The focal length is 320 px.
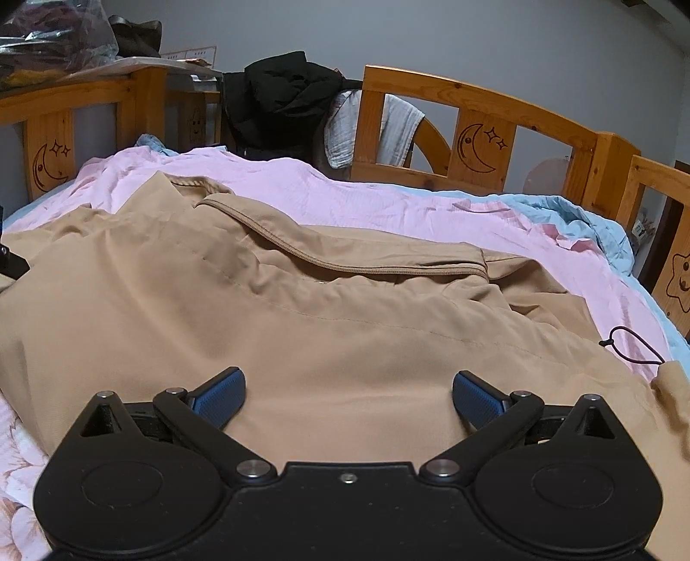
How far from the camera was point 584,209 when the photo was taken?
1.709 feet

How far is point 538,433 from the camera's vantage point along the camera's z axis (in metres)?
0.08

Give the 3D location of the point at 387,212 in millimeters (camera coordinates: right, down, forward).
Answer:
(50, -119, 440)

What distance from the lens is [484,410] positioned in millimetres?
104

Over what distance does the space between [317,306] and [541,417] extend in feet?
0.44

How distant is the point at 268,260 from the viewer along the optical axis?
0.22 m

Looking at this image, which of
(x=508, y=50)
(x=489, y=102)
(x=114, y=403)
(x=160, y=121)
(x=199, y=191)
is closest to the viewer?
(x=114, y=403)

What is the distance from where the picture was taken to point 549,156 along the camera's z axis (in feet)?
5.61

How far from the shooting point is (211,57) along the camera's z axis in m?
1.70

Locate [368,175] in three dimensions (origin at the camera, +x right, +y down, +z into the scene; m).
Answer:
(0.033, -0.235, 0.594)

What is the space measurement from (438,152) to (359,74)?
4.185 ft

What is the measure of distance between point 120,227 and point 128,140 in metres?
0.57

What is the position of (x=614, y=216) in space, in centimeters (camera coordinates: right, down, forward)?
(54.5, -16.7, 48.7)

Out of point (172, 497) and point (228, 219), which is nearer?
point (172, 497)

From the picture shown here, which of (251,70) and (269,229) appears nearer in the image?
(269,229)

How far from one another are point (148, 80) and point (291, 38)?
5.474 feet

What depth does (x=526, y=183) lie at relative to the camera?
5.964 feet

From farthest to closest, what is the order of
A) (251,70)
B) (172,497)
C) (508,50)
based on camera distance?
(508,50), (251,70), (172,497)

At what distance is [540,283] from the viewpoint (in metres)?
0.27

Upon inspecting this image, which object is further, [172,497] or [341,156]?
[341,156]

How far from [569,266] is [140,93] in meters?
0.89

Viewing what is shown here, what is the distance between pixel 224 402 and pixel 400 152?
37.85 inches

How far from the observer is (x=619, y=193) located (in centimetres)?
46.1
